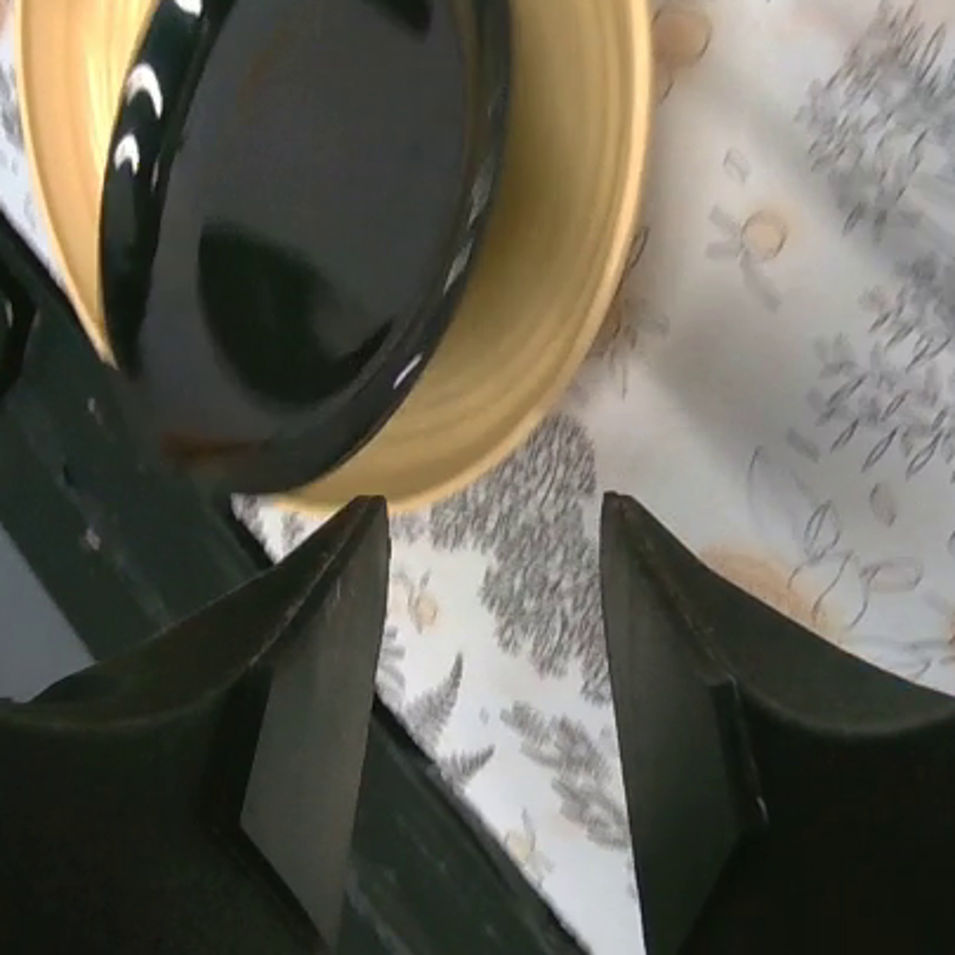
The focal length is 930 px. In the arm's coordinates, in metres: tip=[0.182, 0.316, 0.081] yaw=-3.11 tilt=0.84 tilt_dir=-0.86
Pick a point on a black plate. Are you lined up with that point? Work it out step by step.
Black plate: at (303, 154)
Going straight down, the gripper lands at: (671, 426)
Gap right in the picture ≈ -0.077 m
Gap up in the picture ≈ 0.057 m
Picture right, in the arm's axes = (cos(yaw), sin(yaw)) = (cos(-3.11), sin(-3.11)) = (-1.000, -0.032)
Picture up, in the arm's axes = (-sin(yaw), cos(yaw)) = (0.032, -1.000)
Move = gap right · picture right + gap up · picture up = -0.077 · (-1.000, -0.032) + 0.057 · (0.032, -1.000) = (0.079, -0.055) m
Target = tip + move = (0.182, 0.316) + (0.079, -0.055) = (0.261, 0.261) m
Distance to move = √(0.079² + (-0.055)²) = 0.096 m
Lined up (within 0.02 m)? 0.096 ≥ 0.02, so no
